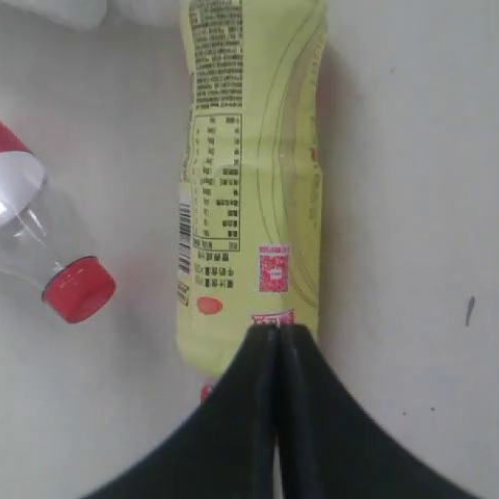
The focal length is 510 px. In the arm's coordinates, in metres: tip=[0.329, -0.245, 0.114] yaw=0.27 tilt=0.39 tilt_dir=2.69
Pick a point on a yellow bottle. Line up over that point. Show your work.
Yellow bottle: pixel (251, 179)
Where the gripper would land: (363, 264)
Error right in the picture ≈ -0.036 m
Error up in the picture ≈ 0.042 m
Picture right, in the arm's axes = (cos(yaw), sin(yaw)) = (cos(0.27), sin(0.27)) = (0.964, 0.267)
Picture up, in the arm's axes = (-sin(yaw), cos(yaw)) = (-0.267, 0.964)
Move = error right × picture right + error up × picture up = -0.036 × (0.964, 0.267) + 0.042 × (-0.267, 0.964) = (-0.046, 0.031) m
Goal = tip + move = (0.329, -0.245) + (-0.046, 0.031) = (0.283, -0.214) m
Distance to move = √((-0.046)² + 0.031²) = 0.055 m
Lined up before moving (within 0.02 m)? 0.055 ≥ 0.02, so no
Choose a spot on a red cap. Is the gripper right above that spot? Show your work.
Red cap: pixel (84, 286)
Where the gripper would land: (363, 264)
Error right in the picture ≈ -0.132 m
Error up in the picture ≈ -0.012 m
Picture right, in the arm's axes = (cos(yaw), sin(yaw)) = (cos(0.27), sin(0.27)) = (0.964, 0.267)
Picture up, in the arm's axes = (-sin(yaw), cos(yaw)) = (-0.267, 0.964)
Move = error right × picture right + error up × picture up = -0.132 × (0.964, 0.267) + (-0.012) × (-0.267, 0.964) = (-0.124, -0.047) m
Goal = tip + move = (0.329, -0.245) + (-0.124, -0.047) = (0.205, -0.292) m
Distance to move = √((-0.124)² + (-0.047)²) = 0.133 m
Lined up (within 0.02 m)? 0.133 ≥ 0.02, so no
